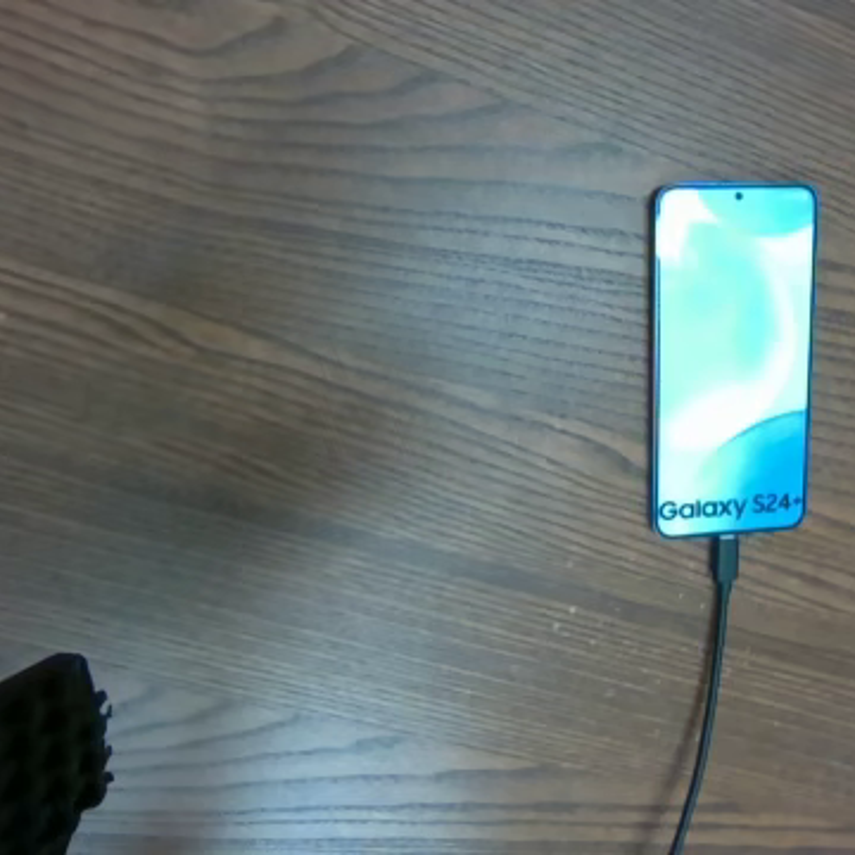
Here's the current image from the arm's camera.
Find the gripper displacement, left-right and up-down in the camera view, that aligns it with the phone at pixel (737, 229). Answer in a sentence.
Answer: Correction is 0.12 m to the right and 0.00 m up.
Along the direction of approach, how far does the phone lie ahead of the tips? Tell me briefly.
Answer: Roughly 0.27 m ahead of the tips.
